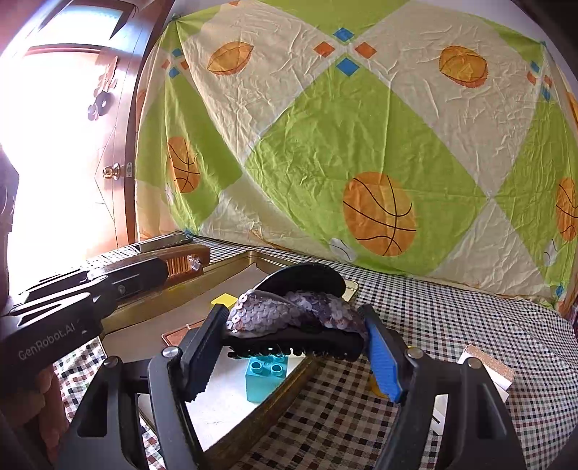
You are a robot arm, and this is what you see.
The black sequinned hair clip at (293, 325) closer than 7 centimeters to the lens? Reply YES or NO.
NO
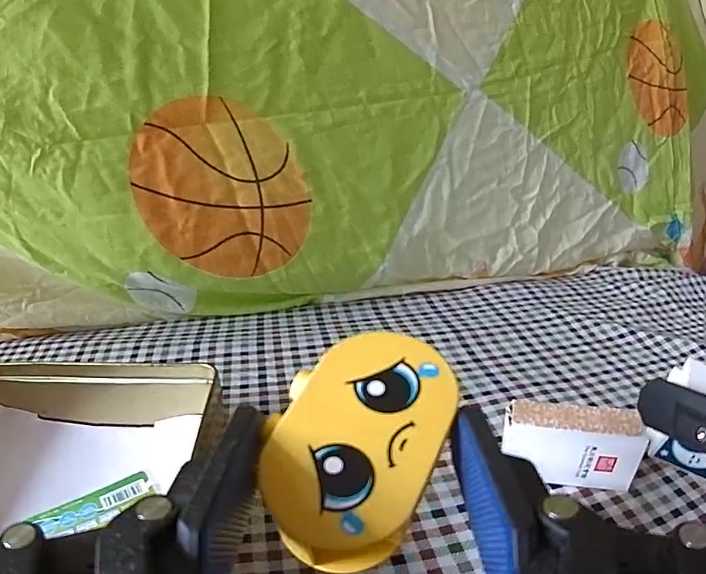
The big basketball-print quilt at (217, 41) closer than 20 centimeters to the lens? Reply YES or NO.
NO
